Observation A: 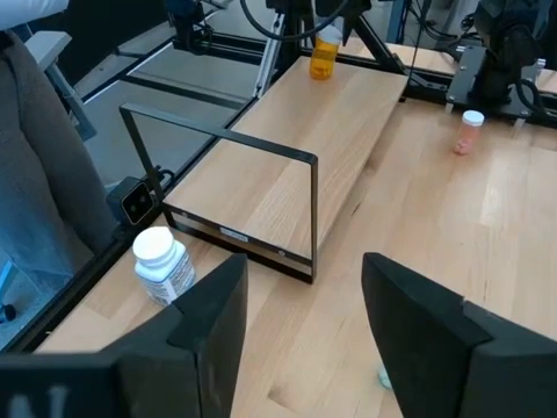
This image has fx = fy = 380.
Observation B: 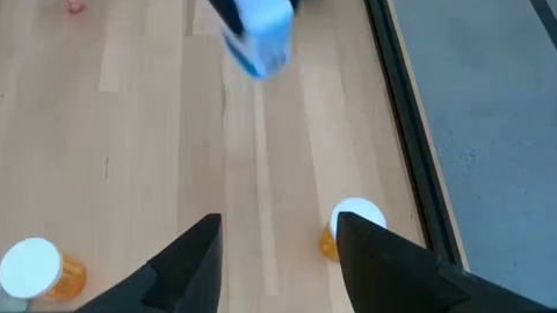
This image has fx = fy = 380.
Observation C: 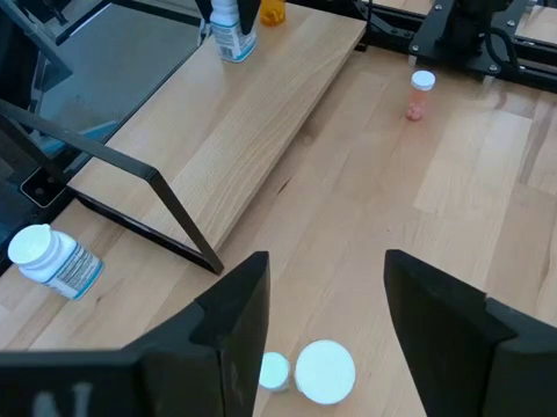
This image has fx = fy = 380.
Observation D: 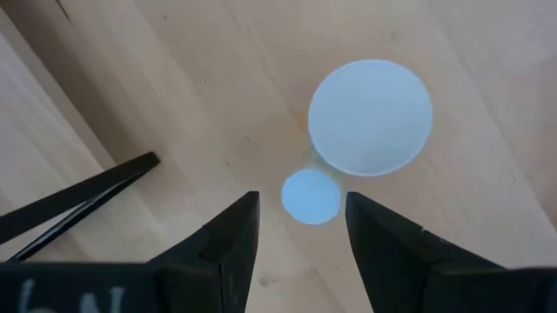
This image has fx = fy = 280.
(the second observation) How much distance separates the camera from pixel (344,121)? approximately 43 cm
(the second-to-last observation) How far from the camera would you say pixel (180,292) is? approximately 40 cm
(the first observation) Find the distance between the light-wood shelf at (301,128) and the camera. approximately 54 cm
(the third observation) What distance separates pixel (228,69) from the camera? approximately 51 cm
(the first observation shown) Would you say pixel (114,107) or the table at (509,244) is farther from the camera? pixel (114,107)
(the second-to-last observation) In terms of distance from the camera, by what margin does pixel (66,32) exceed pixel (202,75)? approximately 173 cm
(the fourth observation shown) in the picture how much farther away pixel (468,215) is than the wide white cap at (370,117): approximately 6 cm
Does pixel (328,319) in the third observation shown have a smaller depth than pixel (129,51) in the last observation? no
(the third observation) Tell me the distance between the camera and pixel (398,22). approximately 57 cm
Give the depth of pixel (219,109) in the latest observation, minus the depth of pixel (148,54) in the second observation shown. -26 cm
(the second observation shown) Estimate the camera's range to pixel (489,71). approximately 166 cm
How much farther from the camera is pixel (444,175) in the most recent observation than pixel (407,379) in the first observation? 9 cm
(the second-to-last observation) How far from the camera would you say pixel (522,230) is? approximately 39 cm
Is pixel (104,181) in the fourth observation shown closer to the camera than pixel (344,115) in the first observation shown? yes
